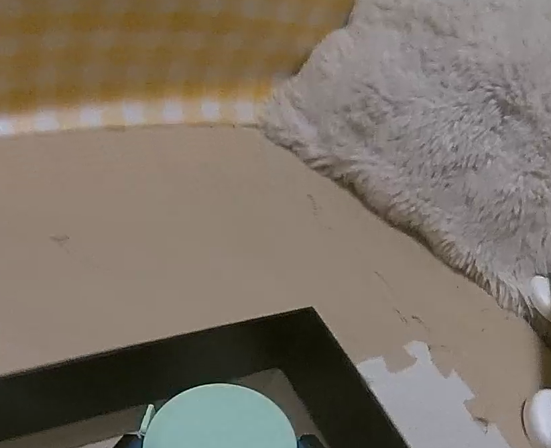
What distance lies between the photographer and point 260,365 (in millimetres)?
229

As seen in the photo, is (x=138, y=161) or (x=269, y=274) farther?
(x=138, y=161)

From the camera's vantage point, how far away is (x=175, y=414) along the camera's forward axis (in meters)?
0.142

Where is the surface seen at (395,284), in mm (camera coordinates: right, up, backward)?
(92, -44, -374)

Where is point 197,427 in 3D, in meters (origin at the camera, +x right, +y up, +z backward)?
(-0.023, -0.061, -0.140)

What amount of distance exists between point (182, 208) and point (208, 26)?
0.161 metres

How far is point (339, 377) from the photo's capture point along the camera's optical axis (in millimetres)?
204

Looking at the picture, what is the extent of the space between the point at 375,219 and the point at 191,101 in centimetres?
19.8

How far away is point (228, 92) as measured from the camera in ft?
1.554

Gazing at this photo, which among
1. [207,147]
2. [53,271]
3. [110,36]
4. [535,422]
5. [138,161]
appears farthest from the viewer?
[207,147]

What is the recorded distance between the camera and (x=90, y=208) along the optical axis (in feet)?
1.065

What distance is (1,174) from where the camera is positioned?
0.322m

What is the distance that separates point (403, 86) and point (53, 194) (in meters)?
0.290

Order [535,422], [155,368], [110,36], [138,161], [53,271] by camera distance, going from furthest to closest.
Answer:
[138,161] → [110,36] → [535,422] → [53,271] → [155,368]

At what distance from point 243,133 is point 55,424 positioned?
1.175ft

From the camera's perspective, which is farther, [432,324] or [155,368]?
[432,324]

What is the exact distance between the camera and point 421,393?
29.5cm

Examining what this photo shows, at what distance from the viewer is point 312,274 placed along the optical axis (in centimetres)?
34.7

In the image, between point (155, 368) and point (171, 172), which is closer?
point (155, 368)

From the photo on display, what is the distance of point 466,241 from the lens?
406 millimetres

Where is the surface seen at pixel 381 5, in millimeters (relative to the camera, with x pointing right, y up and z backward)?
(99, 204, -425)

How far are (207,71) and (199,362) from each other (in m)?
0.312

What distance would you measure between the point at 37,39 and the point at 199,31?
0.435 feet
